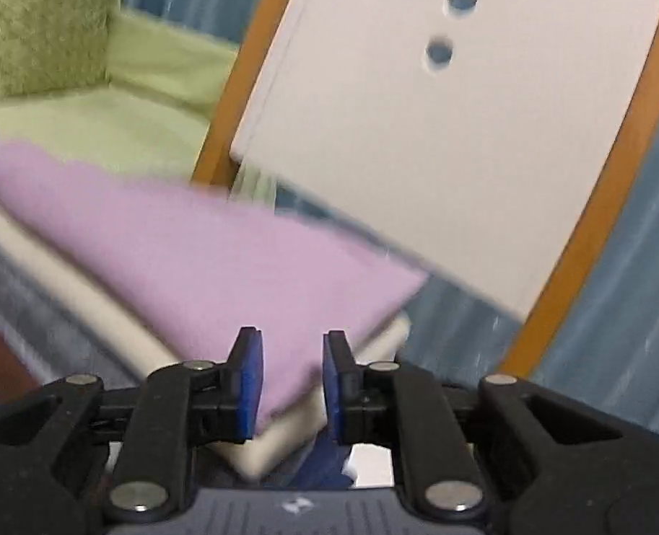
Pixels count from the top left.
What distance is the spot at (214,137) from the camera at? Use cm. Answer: 51.1
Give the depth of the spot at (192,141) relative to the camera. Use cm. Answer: 95.2
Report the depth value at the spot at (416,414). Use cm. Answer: 8.3
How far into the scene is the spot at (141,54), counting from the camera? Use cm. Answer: 109.1
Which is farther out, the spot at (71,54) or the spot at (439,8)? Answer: spot at (71,54)
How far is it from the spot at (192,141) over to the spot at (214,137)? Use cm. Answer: 47.2
